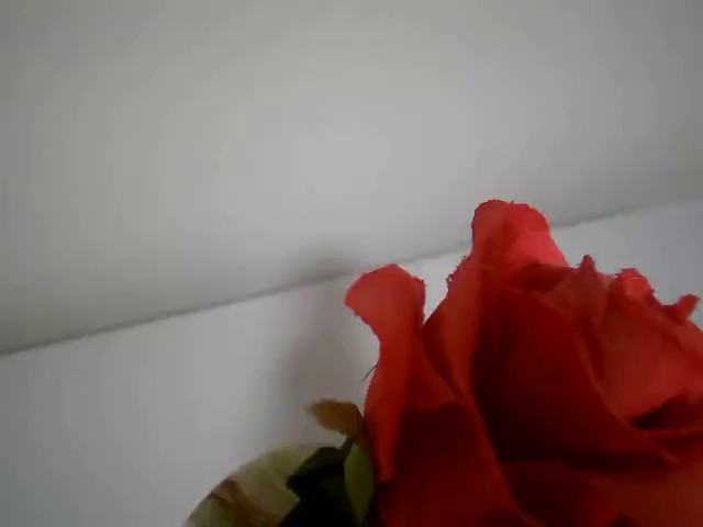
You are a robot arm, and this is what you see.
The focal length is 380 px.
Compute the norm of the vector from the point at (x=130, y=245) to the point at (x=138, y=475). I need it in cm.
22.9 cm.
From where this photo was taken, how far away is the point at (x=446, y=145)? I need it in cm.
38.2 cm.
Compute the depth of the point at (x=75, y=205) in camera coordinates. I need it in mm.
368 mm.
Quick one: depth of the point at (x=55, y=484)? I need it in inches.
14.5 in.
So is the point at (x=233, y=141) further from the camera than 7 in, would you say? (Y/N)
Y.
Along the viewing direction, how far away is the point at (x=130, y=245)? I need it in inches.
16.1 in.
